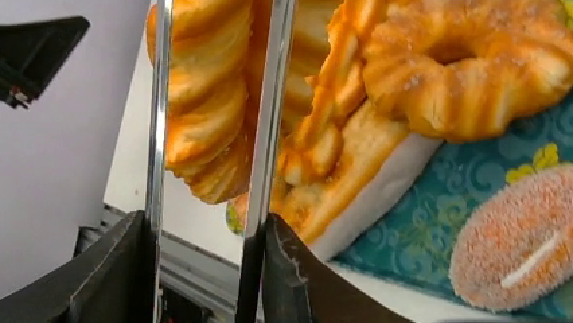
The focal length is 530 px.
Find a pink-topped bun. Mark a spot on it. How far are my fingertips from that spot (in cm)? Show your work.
Where the fingertips would meet: at (205, 221), depth: about 14.9 cm
Pink-topped bun: at (530, 236), depth: about 30.8 cm
Forward = object depth - fingertip depth = 30.8 - 14.9 = 15.9 cm
Right of the fingertips: about 18.5 cm
Down from the fingertips: about 2.7 cm
Distance = sqrt(forward^2 + right^2 + down^2) = sqrt(15.9^2 + 18.5^2 + 2.7^2) = 24.5 cm
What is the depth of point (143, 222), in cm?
13.3
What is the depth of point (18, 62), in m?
0.44
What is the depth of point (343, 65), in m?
0.43
